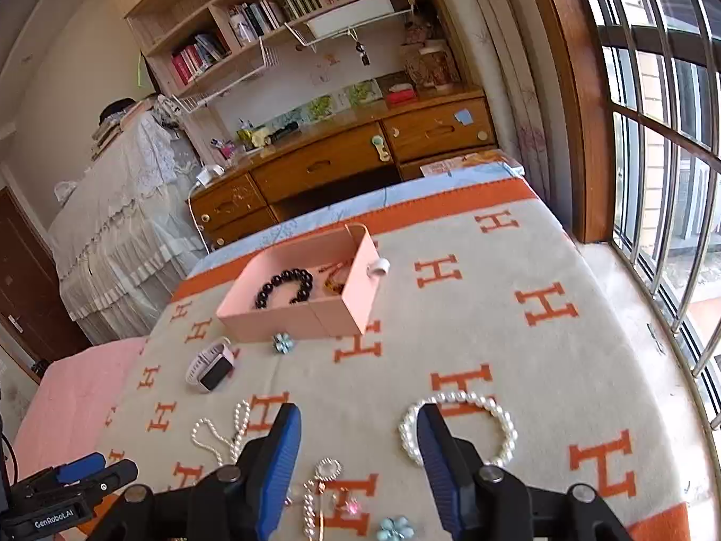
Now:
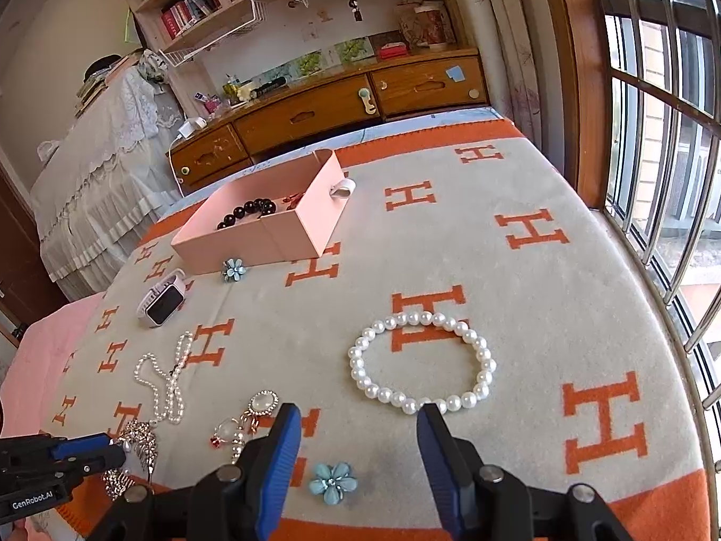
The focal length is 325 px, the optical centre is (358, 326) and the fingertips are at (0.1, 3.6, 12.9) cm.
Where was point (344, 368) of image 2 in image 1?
[395, 440]
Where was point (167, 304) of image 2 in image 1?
[216, 371]
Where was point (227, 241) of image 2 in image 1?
[275, 318]
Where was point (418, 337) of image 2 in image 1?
[454, 411]
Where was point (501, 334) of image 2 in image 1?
[521, 408]
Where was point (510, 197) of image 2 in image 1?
[527, 271]
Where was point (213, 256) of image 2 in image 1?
[259, 329]
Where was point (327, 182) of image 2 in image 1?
[364, 261]
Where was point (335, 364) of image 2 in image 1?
[387, 437]
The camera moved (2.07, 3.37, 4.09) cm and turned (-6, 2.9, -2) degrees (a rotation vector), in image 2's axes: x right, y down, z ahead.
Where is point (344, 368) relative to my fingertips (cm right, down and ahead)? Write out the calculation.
Match in image 1: (395, 440)
Lens distortion: too large to triangulate
Depth by eye ≈ 18.9 cm
Right of the camera = (x - centre x) × depth / focal length = (344 - 358) × 18.9 / 325 = -0.8 cm
Down from the camera = (y - centre y) × depth / focal length = (368 - 326) × 18.9 / 325 = 2.4 cm
Offset = (right, down, depth) - fingertips = (-0.8, 2.4, 18.9) - (0.1, 3.6, 12.9) = (-0.9, -1.2, 6.0) cm
If I closed now, would that point be between the fingertips? no
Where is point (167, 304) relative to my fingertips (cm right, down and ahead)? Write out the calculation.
Match in image 1: (216, 371)
Lens distortion: too large to triangulate
Depth by eye ≈ 29.0 cm
Right of the camera ≈ -19.5 cm
Down from the camera ≈ -2.2 cm
Offset = (right, down, depth) - fingertips = (-19.5, -2.2, 29.0) - (0.1, 3.6, 12.9) = (-19.6, -5.8, 16.1) cm
If I closed now, would that point be between the fingertips? no
